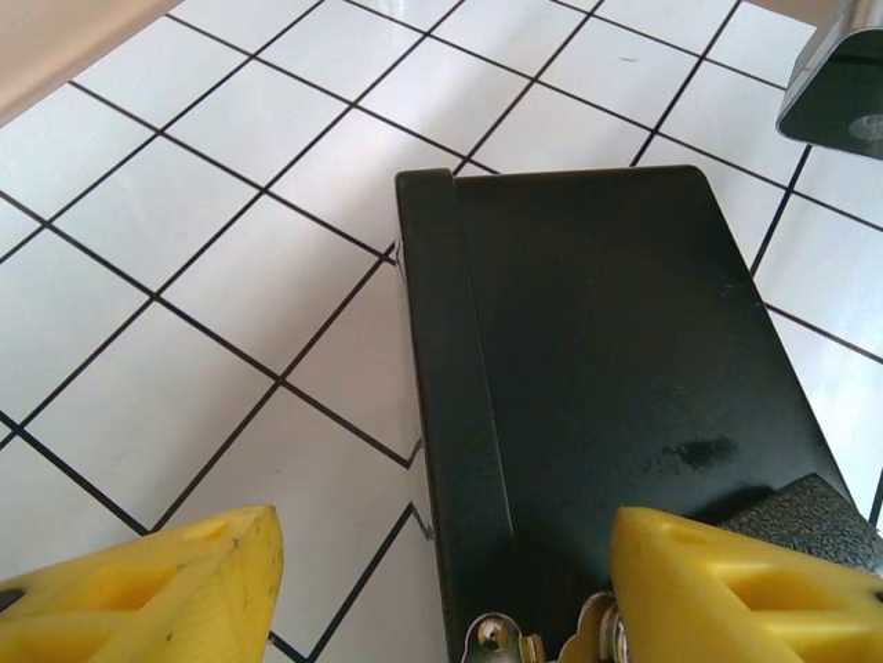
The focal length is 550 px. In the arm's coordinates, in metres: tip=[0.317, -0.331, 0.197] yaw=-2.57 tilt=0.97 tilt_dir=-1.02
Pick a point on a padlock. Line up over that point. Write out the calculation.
Padlock: at (494, 638)
Where the gripper would land: (445, 542)
Gap right in the picture ≈ 0.009 m
Gap up in the picture ≈ -0.016 m
Picture right, in the arm's axes = (cos(yaw), sin(yaw)) = (cos(-2.57), sin(-2.57)) = (-0.841, -0.541)
Picture up, in the arm's axes = (-sin(yaw), cos(yaw)) = (0.541, -0.841)
Move = gap right * picture right + gap up * picture up = 0.009 * (-0.841, -0.541) + (-0.016) * (0.541, -0.841) = (-0.016, 0.009) m
Goal = tip + move = (0.317, -0.331) + (-0.016, 0.009) = (0.301, -0.322) m
Distance to move = sqrt((-0.016)^2 + 0.009^2) = 0.018 m
Lined up before moving (within 0.02 m)? 0.018 < 0.02, so yes
